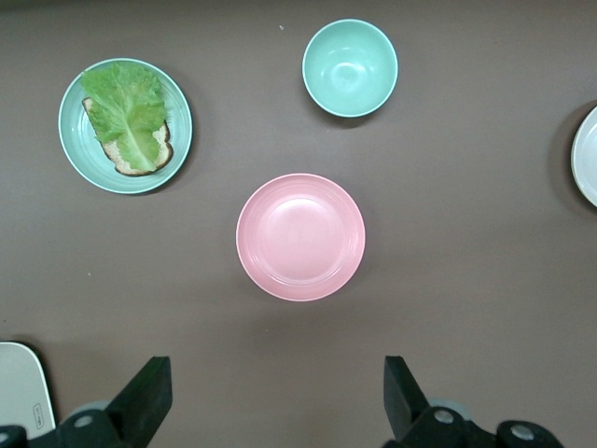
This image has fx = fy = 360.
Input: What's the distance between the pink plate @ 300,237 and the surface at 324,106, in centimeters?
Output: 20.0 centimeters
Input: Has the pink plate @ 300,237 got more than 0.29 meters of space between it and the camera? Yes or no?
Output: yes
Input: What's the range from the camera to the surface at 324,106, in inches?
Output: 20.2 inches
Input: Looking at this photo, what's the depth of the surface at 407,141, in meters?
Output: 0.567 meters
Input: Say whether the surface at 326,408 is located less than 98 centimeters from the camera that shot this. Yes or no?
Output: yes
